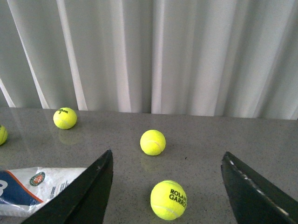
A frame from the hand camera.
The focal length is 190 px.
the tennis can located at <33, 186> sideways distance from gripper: left: 0.227 m
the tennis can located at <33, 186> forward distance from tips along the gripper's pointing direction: 0.155 m
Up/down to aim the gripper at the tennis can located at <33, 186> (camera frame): down
